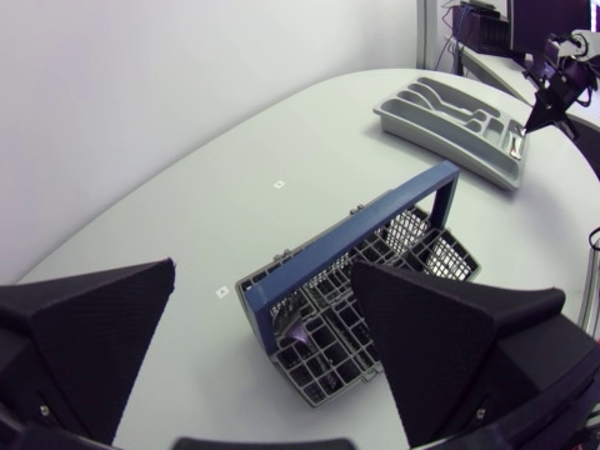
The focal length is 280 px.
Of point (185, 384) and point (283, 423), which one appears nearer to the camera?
point (283, 423)

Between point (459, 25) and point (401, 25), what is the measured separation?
1.124 feet

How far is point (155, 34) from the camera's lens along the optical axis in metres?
0.437

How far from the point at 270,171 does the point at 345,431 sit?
47.4 centimetres

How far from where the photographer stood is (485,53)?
37.84 inches

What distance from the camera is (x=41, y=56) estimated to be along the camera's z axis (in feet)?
0.936

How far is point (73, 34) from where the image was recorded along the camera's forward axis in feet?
1.016

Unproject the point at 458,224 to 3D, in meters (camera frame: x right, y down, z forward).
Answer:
(0.270, 0.003, 0.430)

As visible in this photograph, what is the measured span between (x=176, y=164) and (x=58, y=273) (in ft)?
1.275

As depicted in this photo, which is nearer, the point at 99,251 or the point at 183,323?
the point at 183,323

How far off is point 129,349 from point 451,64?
180.1 cm

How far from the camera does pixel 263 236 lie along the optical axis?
0.462 metres

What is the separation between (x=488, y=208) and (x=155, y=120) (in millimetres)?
715

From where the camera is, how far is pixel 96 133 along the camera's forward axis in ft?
1.516

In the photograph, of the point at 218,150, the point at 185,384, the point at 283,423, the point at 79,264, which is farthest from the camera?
the point at 218,150

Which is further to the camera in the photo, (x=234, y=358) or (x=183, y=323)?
(x=183, y=323)

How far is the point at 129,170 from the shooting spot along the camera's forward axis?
22.28 inches

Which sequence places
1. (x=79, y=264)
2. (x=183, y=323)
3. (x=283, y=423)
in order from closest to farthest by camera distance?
(x=283, y=423)
(x=183, y=323)
(x=79, y=264)

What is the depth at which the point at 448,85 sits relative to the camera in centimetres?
63.9

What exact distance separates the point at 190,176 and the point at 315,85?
1.610 feet

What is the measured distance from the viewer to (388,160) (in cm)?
54.8

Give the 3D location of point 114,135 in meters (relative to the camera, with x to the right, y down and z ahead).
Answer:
(-0.399, -0.191, 0.496)

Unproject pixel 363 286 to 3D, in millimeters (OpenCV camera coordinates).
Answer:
(23, 22, 99)
